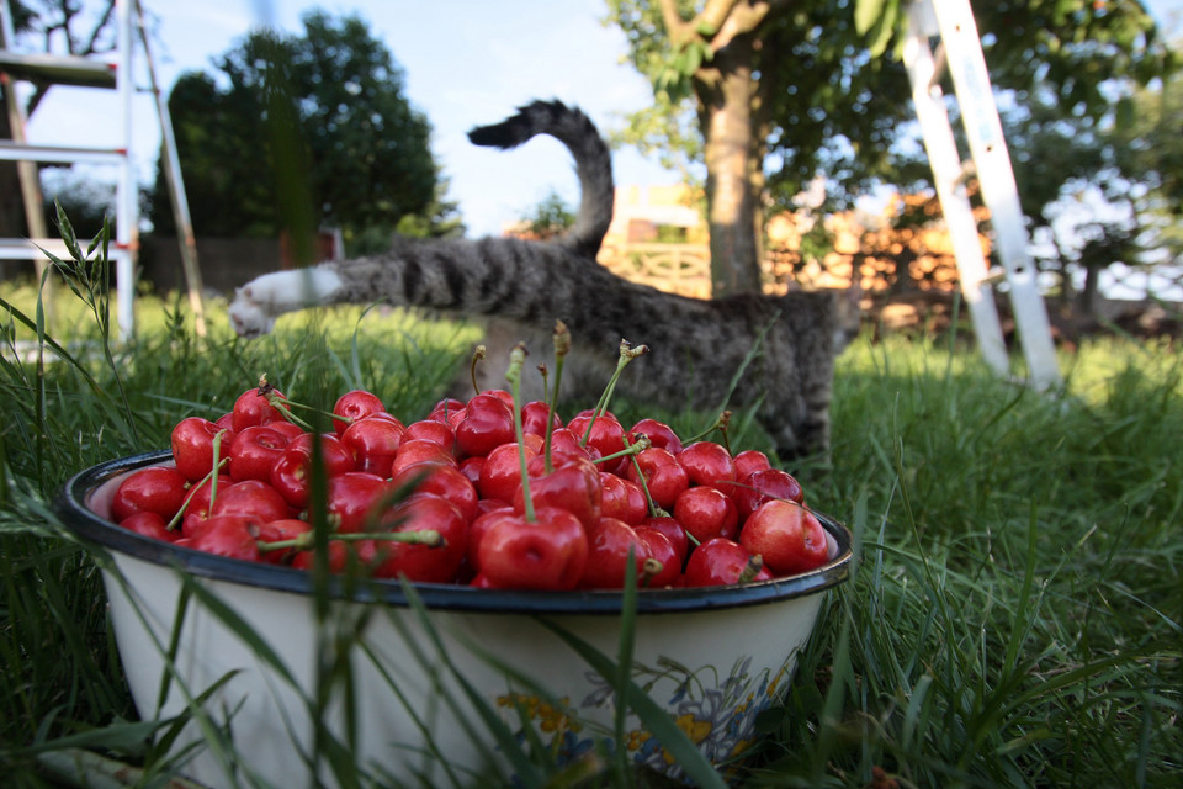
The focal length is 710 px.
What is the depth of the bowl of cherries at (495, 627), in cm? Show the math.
Edges: (74, 533), (850, 533)
Actual span ≈ 16.3 cm
Apparent span = 850 − 74 = 776 px
Depth = focal length × actual span ÷ apparent span = 710 × 16.3 ÷ 776 = 14.9 cm
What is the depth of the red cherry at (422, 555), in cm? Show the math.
Edges: (385, 544), (466, 544)
Actual span ≈ 1.7 cm
Apparent span = 466 − 385 = 81 px
Depth = focal length × actual span ÷ apparent span = 710 × 1.7 ÷ 81 = 14.9 cm
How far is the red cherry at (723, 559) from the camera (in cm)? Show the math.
Edges: (684, 580), (772, 574)
Actual span ≈ 2.3 cm
Apparent span = √((772 − 684)² + (580 − 574)²) = 88 px
Depth = focal length × actual span ÷ apparent span = 710 × 2.3 ÷ 88 = 18.6 cm
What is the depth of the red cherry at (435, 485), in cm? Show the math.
Edges: (394, 475), (476, 517)
Actual span ≈ 2.2 cm
Apparent span = √((476 − 394)² + (517 − 475)²) = 92 px
Depth = focal length × actual span ÷ apparent span = 710 × 2.2 ÷ 92 = 17.0 cm
